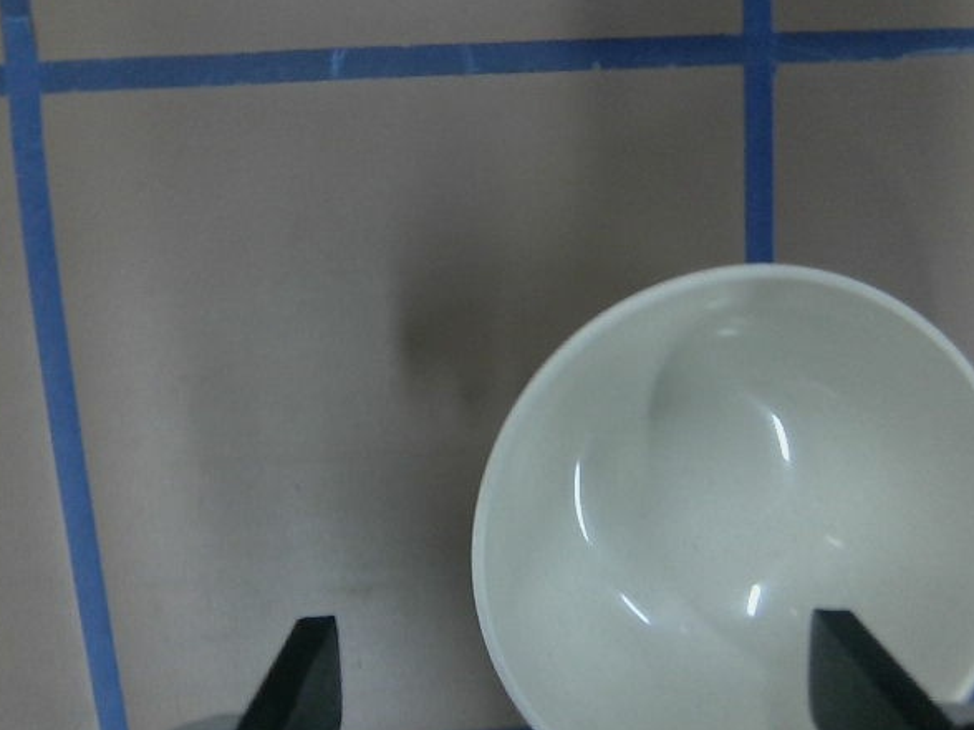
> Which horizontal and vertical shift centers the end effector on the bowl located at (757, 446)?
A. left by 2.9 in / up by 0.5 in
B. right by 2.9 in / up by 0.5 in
B. right by 2.9 in / up by 0.5 in
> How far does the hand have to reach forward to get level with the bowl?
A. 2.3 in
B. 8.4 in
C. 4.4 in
C. 4.4 in
